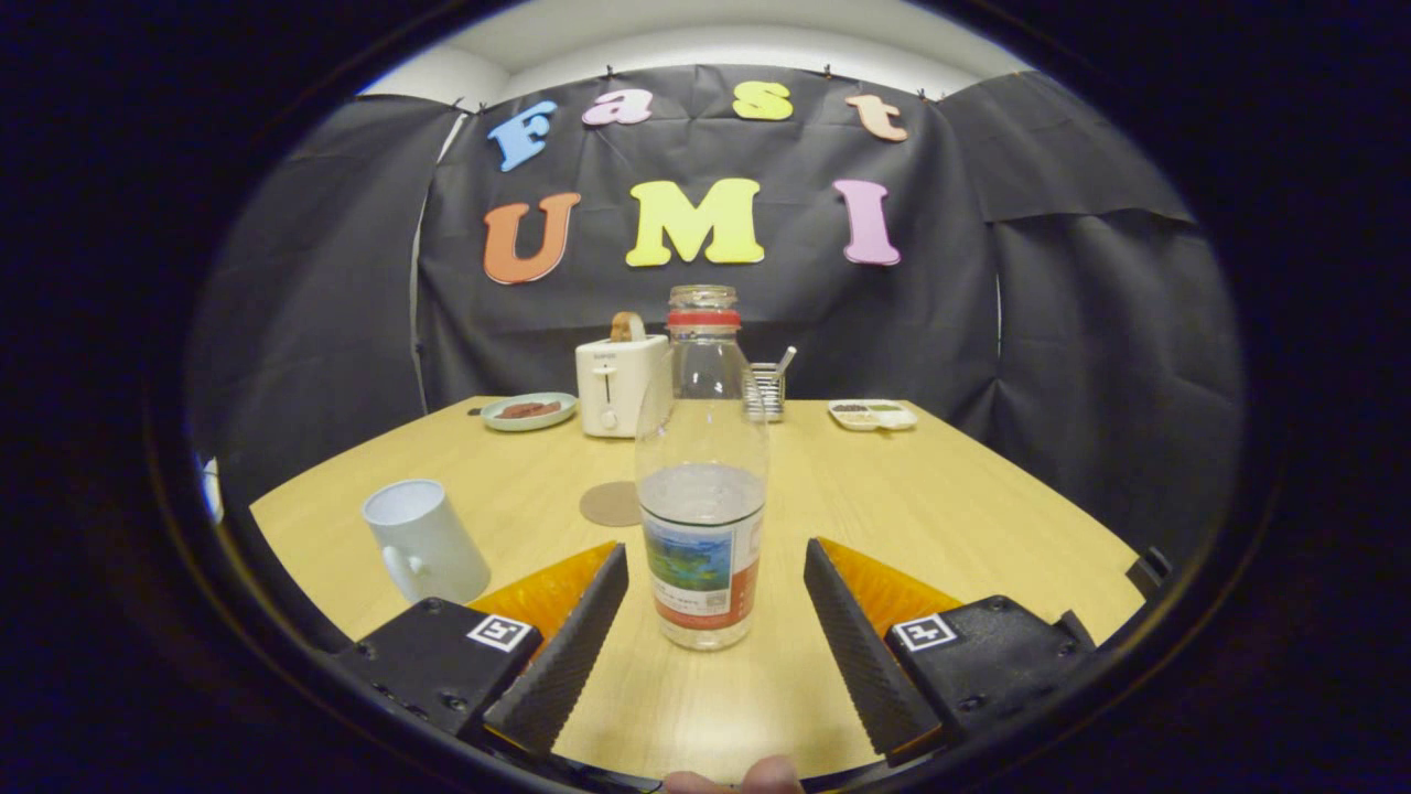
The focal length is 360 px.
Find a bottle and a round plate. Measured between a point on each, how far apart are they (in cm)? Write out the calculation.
Bottle: at (702, 428), depth ≈ 14.4 cm
Round plate: at (531, 422), depth ≈ 58.7 cm
Difference in the image plane ≈ 32.3 cm
Depth difference = 58.7 - 14.4 = 44.3 cm
Straight-line distance = √(difference in the image plane² + depth difference²) = √(32.3² + 44.3²) = 54.8 cm
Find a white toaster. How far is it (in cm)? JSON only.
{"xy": [614, 362], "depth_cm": 50.4}
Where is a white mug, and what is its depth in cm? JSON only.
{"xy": [433, 560], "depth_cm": 17.0}
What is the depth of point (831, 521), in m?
0.323
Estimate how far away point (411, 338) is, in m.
0.863
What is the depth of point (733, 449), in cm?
14.6
